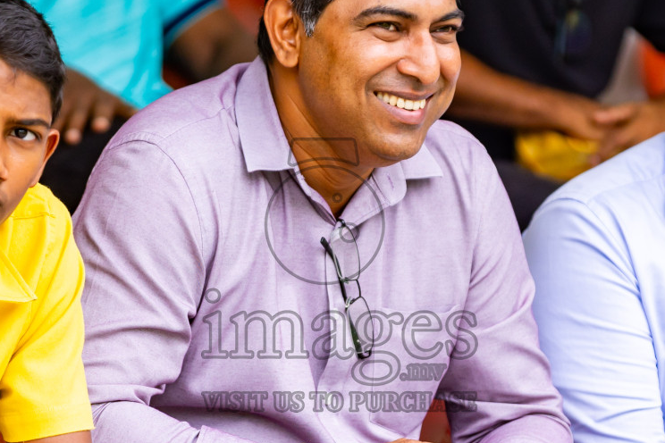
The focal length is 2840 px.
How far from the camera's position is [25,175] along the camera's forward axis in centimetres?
352

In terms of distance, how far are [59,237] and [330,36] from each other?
2.15 ft

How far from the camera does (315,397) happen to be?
13.9 ft

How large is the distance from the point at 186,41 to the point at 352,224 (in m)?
2.63

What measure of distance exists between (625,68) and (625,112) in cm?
149

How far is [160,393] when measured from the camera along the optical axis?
13.3ft

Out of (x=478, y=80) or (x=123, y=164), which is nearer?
(x=123, y=164)

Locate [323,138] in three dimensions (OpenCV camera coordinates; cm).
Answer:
(-1, -13, 438)

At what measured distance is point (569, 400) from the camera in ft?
15.4

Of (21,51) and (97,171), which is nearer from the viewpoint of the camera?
(21,51)

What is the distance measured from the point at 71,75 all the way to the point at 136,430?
7.45 ft

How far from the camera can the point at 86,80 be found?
6035mm

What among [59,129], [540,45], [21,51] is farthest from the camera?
[540,45]

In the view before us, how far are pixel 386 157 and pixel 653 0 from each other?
340cm

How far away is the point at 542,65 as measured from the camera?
23.1 feet

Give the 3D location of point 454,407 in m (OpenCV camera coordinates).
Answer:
(0.20, 0.30, 4.60)

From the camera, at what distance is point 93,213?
4193 millimetres

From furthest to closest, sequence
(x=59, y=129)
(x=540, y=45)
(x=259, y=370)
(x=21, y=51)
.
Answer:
(x=540, y=45), (x=59, y=129), (x=259, y=370), (x=21, y=51)

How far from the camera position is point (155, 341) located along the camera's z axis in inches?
159

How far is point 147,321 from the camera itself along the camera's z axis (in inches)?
158

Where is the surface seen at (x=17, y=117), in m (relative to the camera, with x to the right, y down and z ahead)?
(-0.39, -0.13, 3.48)

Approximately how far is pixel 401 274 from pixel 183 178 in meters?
0.42

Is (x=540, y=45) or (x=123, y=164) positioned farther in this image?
(x=540, y=45)
